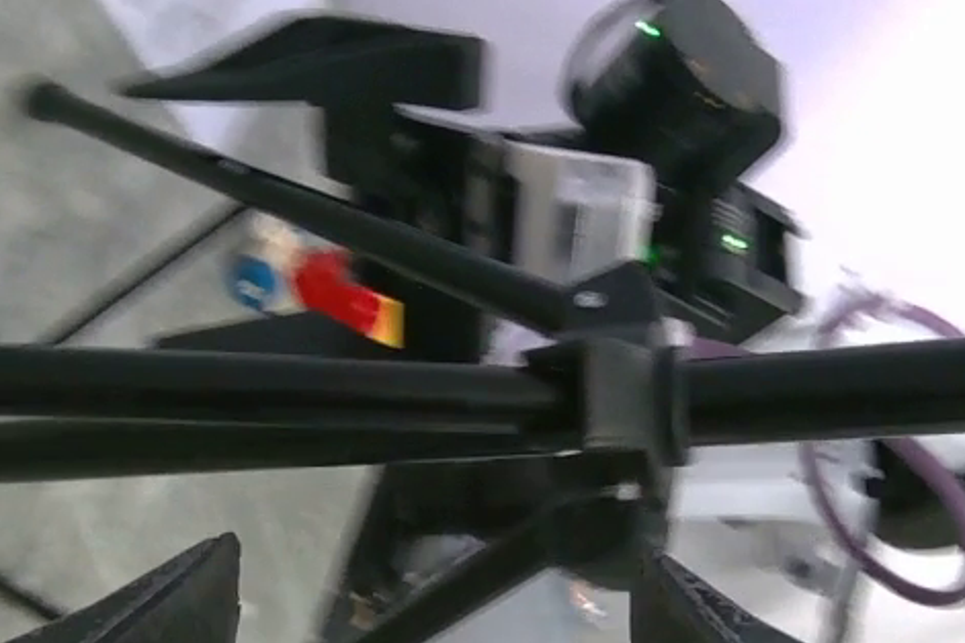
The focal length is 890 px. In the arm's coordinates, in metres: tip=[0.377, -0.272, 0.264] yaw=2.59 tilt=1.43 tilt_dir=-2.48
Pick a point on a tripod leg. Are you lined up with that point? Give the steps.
Tripod leg: at (511, 558)
Going straight down, the gripper lands: left of the picture
Gap right in the picture ~ 0.060 m
Gap up in the picture ~ 0.012 m
Picture right, in the arm's axes = (cos(yaw), sin(yaw)) = (cos(2.59), sin(2.59)) = (-0.852, 0.524)
Picture up, in the arm's axes = (-sin(yaw), cos(yaw)) = (-0.524, -0.852)
Move = gap right * picture right + gap up * picture up = 0.060 * (-0.852, 0.524) + 0.012 * (-0.524, -0.852) = (-0.057, 0.021) m
Goal = tip + move = (0.377, -0.272) + (-0.057, 0.021) = (0.320, -0.251) m
Distance to move = sqrt((-0.057)**2 + 0.021**2) = 0.061 m
Lined up (within 0.02 m)? 0.061 >= 0.02, so no
